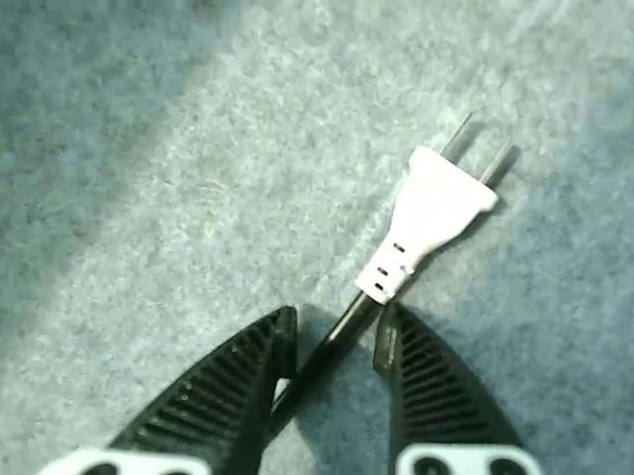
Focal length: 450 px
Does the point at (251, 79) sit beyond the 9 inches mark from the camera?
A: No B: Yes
A
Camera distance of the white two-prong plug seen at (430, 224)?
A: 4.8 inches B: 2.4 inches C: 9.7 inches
A
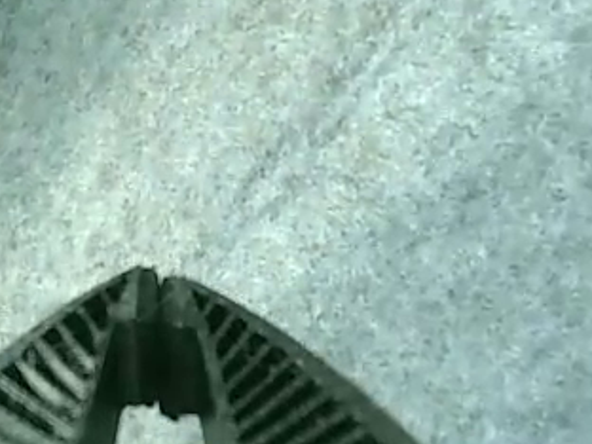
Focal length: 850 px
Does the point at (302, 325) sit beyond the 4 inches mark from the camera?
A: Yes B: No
A
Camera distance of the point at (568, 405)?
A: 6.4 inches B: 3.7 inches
A
